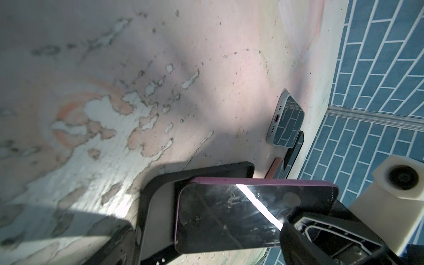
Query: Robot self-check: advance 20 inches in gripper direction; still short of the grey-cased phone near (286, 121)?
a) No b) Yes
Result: a) No
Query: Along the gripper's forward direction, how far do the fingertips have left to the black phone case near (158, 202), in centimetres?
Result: 1.6 centimetres
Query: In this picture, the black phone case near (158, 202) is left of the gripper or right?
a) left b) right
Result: a) left
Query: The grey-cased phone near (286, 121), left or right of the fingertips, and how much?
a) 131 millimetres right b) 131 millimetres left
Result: a) 131 millimetres right
